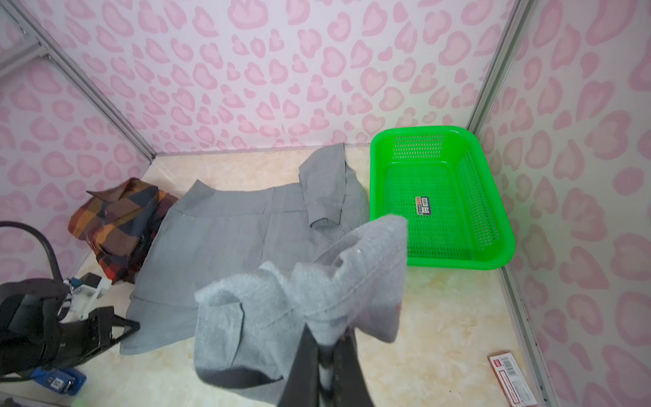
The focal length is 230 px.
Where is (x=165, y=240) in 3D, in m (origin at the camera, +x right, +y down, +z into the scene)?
(-0.431, 0.091, 0.619)

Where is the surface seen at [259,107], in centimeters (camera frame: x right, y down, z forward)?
(-20.9, -29.5, 73.7)

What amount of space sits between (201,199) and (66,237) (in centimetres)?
43.1

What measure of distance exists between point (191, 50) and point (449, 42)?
67.2 centimetres

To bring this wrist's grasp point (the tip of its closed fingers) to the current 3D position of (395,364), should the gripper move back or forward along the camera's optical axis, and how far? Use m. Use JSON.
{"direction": "forward", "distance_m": 0.333}

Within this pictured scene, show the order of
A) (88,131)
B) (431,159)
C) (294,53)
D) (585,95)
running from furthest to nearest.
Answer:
(88,131) > (431,159) > (294,53) > (585,95)

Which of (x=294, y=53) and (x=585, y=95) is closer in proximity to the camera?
(x=585, y=95)

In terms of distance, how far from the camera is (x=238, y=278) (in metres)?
0.10

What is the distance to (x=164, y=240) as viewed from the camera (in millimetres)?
618

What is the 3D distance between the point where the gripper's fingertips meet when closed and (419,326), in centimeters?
44.6

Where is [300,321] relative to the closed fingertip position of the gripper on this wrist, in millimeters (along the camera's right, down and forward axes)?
(-9, -4, 3)

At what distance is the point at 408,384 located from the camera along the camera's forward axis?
0.41 metres

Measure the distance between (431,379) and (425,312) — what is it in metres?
0.10

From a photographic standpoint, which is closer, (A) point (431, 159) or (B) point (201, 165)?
(A) point (431, 159)

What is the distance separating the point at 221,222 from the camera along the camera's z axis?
677 mm

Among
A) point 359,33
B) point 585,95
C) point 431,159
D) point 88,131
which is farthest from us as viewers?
point 88,131

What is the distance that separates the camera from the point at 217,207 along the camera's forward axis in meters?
0.71

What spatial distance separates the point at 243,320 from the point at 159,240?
2.125 feet

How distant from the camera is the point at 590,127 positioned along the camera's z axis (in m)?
0.36

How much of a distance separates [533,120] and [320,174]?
506 millimetres

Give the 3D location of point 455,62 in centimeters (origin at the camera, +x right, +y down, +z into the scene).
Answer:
(33.4, -33.7, 57.6)

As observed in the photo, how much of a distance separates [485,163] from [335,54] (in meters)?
0.45

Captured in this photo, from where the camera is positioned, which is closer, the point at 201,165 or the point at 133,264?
the point at 133,264

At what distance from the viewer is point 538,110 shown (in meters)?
0.46

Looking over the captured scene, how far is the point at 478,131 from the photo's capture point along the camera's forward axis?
679 mm

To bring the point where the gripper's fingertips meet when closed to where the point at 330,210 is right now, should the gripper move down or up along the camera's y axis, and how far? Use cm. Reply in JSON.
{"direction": "up", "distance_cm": 3.5}

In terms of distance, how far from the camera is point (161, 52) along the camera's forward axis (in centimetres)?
64.0
